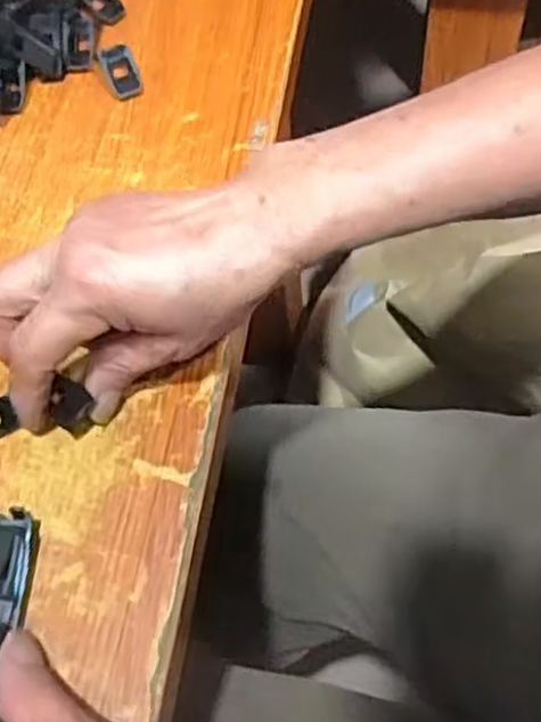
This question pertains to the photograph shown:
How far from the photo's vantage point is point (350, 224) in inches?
12.57

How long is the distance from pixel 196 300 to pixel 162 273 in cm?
1.8

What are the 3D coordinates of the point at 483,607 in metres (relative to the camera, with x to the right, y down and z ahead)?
(0.112, 0.128, 0.434)

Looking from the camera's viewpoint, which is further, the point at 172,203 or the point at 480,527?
the point at 480,527

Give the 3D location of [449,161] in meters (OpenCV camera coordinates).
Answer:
(0.071, -0.080, 0.317)

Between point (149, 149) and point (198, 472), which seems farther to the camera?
point (149, 149)

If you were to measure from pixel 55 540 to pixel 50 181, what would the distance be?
195mm

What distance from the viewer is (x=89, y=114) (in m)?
0.451

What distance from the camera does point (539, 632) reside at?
41.8 cm

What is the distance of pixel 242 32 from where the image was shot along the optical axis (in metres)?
0.470

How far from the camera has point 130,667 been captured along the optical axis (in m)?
0.321

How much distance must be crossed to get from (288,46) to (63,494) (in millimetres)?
282

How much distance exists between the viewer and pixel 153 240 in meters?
0.316

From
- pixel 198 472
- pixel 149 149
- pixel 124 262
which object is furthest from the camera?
pixel 149 149

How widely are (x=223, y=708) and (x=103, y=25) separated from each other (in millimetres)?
391

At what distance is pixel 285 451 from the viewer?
519mm

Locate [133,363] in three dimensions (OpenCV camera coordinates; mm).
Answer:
(-58, 0, 348)

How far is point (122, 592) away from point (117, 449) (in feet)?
0.202

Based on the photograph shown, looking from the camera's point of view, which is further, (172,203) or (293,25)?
(293,25)

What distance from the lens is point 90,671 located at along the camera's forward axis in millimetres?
321

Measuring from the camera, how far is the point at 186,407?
1.206 ft

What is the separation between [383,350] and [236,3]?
0.377m

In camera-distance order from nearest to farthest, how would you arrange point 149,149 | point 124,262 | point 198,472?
1. point 124,262
2. point 198,472
3. point 149,149
